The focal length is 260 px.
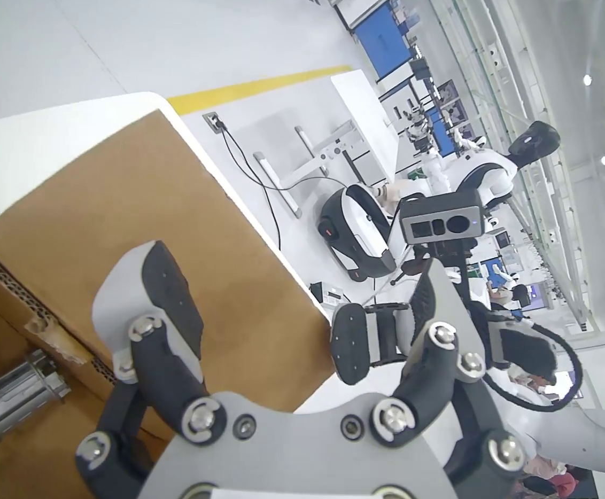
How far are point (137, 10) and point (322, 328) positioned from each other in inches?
76.88

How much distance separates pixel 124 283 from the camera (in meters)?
0.08

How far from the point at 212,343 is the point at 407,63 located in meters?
6.44

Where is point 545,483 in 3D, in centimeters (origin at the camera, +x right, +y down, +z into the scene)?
(242.9, 234.3, 221.3)

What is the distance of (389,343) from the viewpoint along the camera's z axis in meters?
0.21

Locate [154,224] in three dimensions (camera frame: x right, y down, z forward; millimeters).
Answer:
(-91, -16, 153)

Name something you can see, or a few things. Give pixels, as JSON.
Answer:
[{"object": "ribbed metal cylinder", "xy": [13, 400]}]

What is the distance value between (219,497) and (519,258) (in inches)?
273.13

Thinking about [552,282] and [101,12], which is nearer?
[101,12]

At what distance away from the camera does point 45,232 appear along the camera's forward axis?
0.13m

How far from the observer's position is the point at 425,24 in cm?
493.2

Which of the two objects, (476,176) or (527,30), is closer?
(476,176)

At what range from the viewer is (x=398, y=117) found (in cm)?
236.6

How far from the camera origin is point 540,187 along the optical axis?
5.17 meters

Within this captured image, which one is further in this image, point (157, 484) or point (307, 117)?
point (307, 117)

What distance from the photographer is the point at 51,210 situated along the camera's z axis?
0.426 feet

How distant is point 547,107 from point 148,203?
24.986ft

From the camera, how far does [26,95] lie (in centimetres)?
75.4
